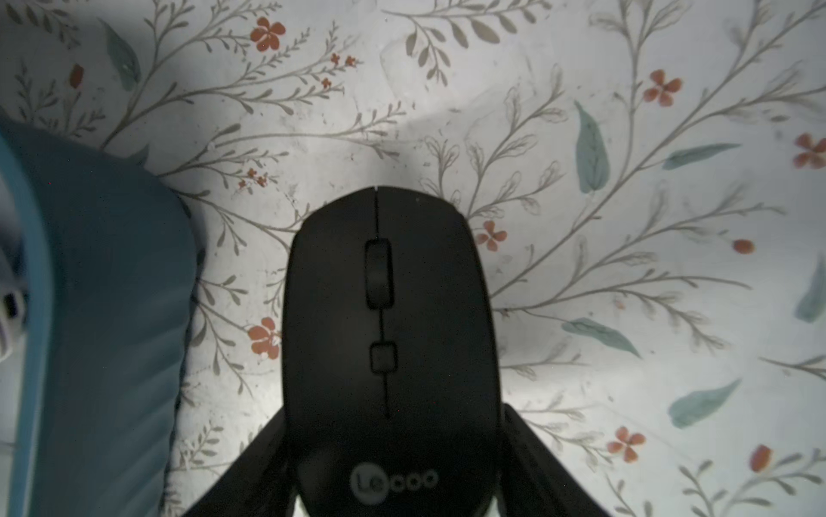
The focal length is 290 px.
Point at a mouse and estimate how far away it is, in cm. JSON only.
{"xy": [391, 369], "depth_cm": 6.9}
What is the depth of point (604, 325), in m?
0.123
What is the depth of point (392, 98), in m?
0.122
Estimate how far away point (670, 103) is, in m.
0.118
